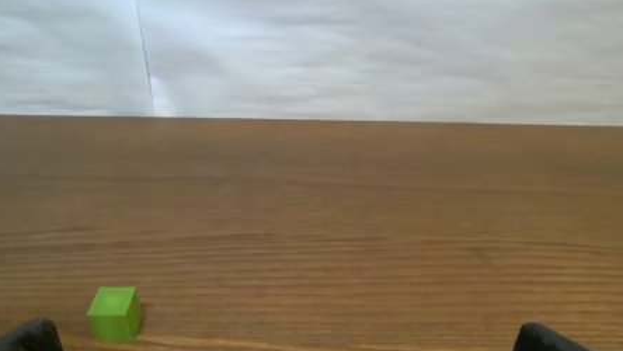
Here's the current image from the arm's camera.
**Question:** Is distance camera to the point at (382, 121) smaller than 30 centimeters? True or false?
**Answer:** False

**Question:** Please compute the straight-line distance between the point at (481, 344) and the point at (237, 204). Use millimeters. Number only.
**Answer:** 254

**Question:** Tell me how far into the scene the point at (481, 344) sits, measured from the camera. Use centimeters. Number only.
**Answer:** 31.1

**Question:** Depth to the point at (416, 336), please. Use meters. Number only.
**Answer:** 0.316

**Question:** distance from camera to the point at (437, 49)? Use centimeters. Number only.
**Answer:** 59.6

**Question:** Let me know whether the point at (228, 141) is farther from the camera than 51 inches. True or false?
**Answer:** False

